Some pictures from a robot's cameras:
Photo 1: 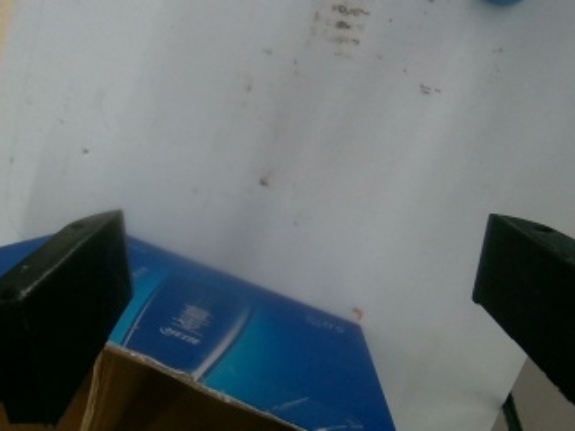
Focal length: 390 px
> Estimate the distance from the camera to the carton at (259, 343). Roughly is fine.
23 centimeters
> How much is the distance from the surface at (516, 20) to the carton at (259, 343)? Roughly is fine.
30 centimeters
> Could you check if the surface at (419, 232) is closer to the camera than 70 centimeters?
yes
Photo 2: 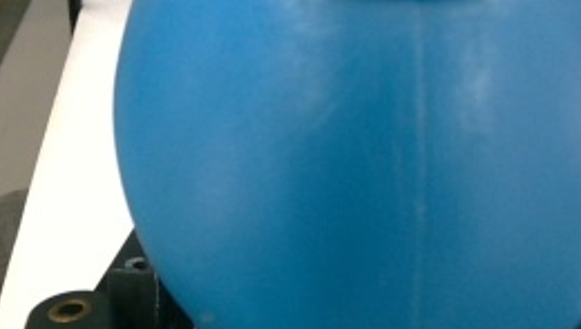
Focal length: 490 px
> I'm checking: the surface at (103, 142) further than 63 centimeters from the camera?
no
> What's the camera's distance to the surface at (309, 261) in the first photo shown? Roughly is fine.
33 centimeters
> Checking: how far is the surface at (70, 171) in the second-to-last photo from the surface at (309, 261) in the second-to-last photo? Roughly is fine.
22 centimeters
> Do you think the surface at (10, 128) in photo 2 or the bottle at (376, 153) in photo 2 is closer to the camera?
the bottle at (376, 153) in photo 2
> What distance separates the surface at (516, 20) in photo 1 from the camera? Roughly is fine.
30 centimeters
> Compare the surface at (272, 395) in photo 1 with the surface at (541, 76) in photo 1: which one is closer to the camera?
the surface at (272, 395) in photo 1
